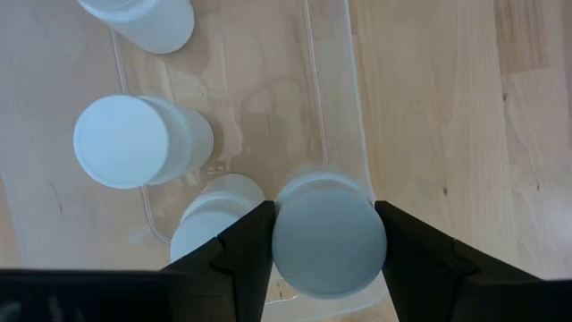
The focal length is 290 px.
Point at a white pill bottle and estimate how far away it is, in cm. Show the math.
Location: (330, 246)
Edges: (323, 298), (336, 173)
Apparent size = √((336 - 323)² + (298 - 173)²) = 126 px
Physical size ≈ 4.2 cm
Distance from the camera = focal length · physical size / apparent size = 290 · 4.2 / 126 = 9.7 cm
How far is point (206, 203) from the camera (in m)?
0.134
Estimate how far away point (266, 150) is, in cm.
19.9
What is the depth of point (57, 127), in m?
0.185
